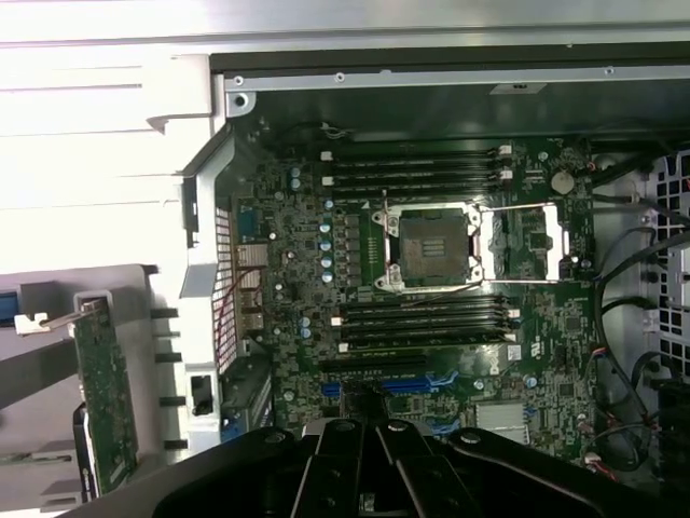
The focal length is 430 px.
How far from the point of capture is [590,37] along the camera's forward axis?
0.206 meters

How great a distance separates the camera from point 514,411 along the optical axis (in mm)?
366

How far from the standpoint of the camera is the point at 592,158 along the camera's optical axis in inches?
14.73

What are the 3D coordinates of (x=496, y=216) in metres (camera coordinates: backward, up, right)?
(-0.359, 0.040, 0.129)

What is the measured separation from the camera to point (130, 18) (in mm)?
368

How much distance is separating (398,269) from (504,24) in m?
0.201

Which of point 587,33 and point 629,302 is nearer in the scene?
point 587,33

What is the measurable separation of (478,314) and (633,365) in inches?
6.22

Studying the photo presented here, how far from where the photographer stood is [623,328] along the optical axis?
385mm

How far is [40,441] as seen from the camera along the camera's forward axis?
370mm

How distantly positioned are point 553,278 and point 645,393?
15.3cm

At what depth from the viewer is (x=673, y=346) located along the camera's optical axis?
36.6cm

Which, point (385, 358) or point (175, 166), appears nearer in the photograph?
point (175, 166)

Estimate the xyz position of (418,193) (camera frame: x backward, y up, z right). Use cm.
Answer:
(-36.0, 5.9, 6.3)

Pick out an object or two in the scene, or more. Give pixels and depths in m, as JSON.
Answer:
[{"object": "motherboard", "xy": [431, 323], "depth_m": 0.363}, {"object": "gpu", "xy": [104, 399], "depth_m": 0.314}]

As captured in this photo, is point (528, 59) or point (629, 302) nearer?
point (528, 59)

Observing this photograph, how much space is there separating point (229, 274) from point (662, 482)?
38.6 centimetres

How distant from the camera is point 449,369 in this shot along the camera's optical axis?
1.203 feet
